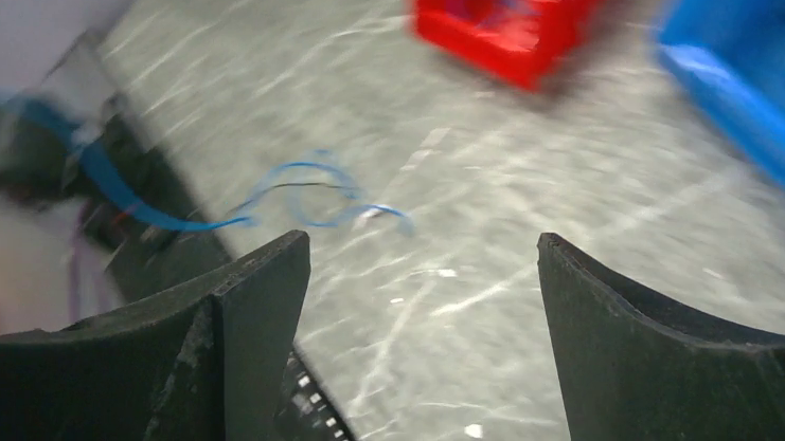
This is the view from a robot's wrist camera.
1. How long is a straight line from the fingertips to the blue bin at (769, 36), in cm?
28.3 cm
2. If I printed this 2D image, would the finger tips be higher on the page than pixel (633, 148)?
no
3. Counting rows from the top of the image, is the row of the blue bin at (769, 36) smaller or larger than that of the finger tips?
smaller
